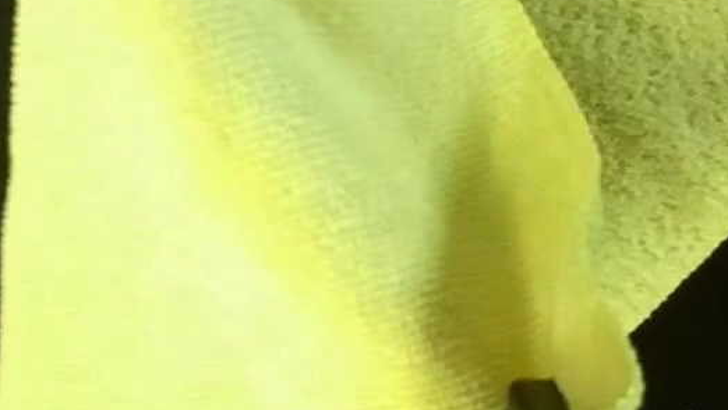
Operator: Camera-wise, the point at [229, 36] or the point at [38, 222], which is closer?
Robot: The closer one is the point at [229, 36].
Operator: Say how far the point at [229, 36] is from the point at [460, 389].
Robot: I get 7.3 cm.
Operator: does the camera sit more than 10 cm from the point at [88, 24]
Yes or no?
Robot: yes
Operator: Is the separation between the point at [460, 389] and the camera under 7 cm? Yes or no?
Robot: no
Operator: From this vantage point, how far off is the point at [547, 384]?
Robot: About 16.3 cm.
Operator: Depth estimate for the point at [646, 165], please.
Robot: I'd say 24.7 cm.
